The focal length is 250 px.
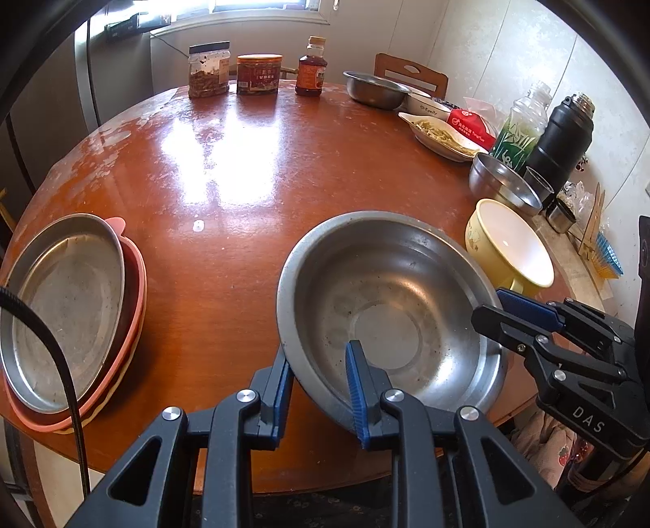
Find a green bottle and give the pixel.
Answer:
(520, 130)

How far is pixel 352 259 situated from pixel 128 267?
0.482 feet

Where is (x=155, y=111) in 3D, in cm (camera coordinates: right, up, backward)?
(-35.6, 36.9, -34.4)

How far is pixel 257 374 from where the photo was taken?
94 millimetres

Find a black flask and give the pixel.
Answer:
[562, 142]

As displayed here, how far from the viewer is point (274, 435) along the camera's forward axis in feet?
0.222

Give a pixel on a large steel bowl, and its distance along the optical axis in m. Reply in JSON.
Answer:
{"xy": [389, 308], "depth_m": 0.174}

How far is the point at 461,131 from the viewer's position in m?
0.399

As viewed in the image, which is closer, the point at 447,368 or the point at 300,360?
the point at 300,360

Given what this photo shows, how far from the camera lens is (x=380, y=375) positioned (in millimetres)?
95

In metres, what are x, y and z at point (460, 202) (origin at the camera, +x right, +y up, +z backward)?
(0.182, 0.107, -0.282)

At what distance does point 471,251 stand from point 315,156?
0.207 metres

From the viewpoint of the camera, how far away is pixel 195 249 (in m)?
0.175

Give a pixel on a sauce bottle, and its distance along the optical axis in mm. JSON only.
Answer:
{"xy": [311, 72], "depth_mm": 388}

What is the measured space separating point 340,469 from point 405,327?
105mm

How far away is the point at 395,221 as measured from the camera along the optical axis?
0.162 meters

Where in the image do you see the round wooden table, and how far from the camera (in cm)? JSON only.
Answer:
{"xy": [243, 170], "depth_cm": 23.9}

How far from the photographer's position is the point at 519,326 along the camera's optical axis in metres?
0.107

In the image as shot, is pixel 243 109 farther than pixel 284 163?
Yes

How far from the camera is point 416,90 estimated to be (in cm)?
51.8

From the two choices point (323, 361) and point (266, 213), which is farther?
point (266, 213)

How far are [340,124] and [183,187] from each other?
0.279 metres
